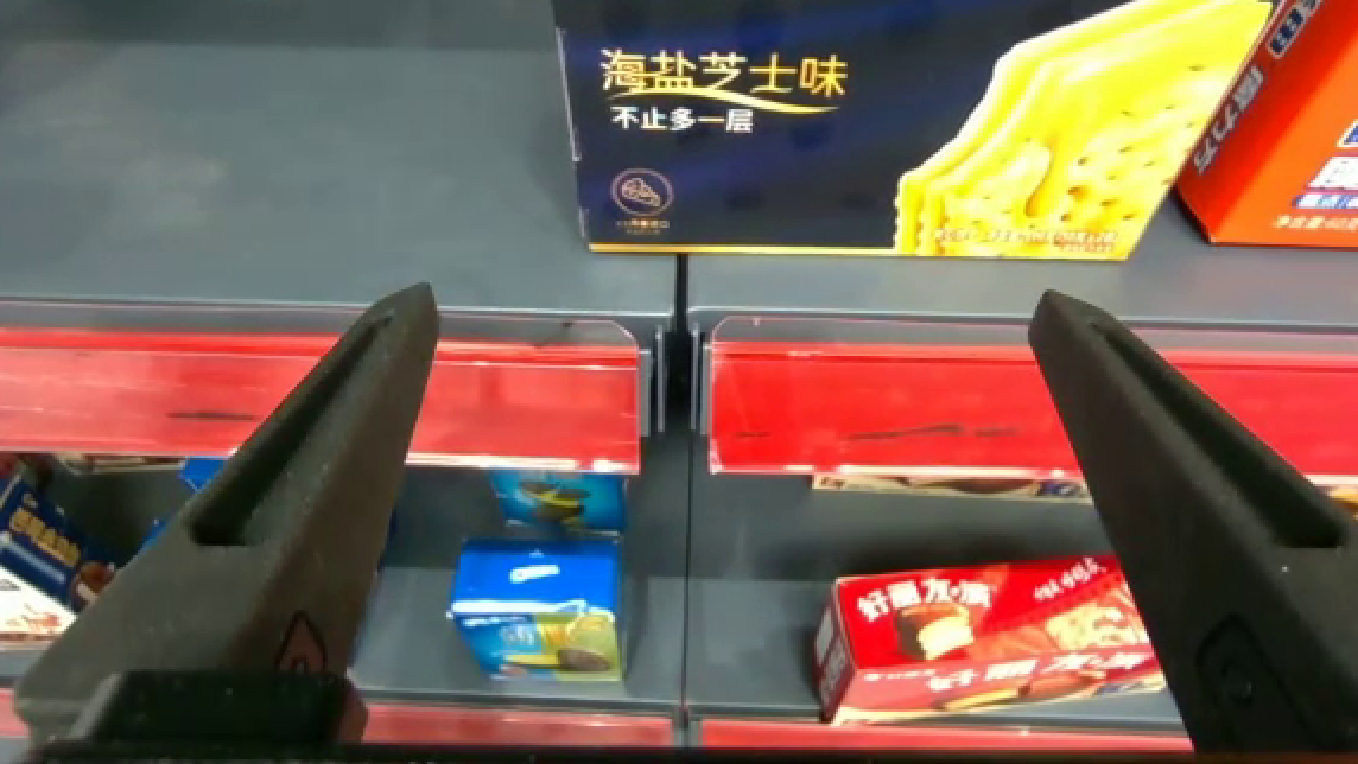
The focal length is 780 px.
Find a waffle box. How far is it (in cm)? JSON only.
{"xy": [896, 84], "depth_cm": 18.4}
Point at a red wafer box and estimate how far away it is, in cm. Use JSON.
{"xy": [950, 641], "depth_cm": 43.4}
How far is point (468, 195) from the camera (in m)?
0.245
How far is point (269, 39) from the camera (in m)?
0.298
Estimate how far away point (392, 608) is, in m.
0.549
